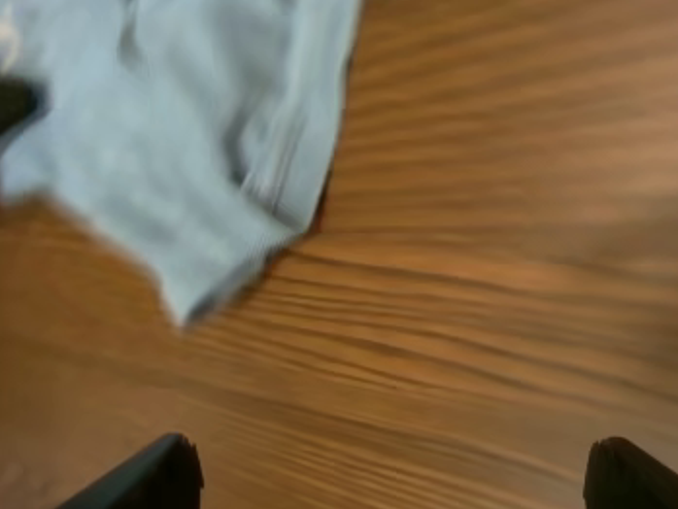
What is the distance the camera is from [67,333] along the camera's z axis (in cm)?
38.3

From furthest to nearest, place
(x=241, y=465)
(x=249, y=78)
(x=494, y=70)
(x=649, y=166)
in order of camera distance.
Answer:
(x=241, y=465), (x=249, y=78), (x=494, y=70), (x=649, y=166)

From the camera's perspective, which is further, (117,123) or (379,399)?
(117,123)

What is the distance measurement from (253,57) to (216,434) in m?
0.18

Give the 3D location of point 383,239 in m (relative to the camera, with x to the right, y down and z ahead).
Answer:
(0.017, -0.006, 0.238)

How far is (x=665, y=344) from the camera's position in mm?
182

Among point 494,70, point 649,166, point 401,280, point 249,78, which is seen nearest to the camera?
point 649,166

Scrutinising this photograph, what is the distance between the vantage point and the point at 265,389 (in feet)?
0.95

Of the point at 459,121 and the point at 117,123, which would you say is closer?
the point at 459,121

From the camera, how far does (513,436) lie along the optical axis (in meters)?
0.22

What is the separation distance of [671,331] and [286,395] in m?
0.16

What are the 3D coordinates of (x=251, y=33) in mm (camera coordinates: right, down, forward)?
(-36, -91, 262)

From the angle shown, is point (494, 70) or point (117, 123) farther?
point (117, 123)

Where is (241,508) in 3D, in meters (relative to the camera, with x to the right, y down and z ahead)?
(-0.046, 0.122, 0.311)

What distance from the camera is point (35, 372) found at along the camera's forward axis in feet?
1.35

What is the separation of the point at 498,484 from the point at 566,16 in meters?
0.16

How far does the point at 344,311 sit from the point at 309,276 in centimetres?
2.1

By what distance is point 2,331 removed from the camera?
1.411 feet

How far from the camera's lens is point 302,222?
26.1cm

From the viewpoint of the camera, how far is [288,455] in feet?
0.94

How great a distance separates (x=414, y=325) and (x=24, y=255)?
27.5 cm

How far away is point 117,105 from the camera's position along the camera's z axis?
0.31 m

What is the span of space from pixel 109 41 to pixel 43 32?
0.202ft
